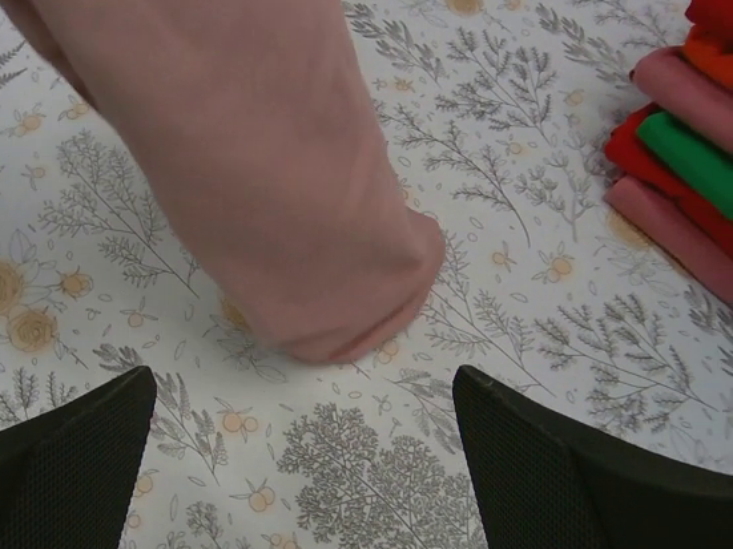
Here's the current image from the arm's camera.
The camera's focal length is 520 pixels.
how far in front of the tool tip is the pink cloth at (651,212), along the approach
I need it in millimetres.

approx. 188 millimetres

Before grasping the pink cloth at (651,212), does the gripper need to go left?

no

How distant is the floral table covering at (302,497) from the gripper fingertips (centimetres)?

approx. 17.1 centimetres

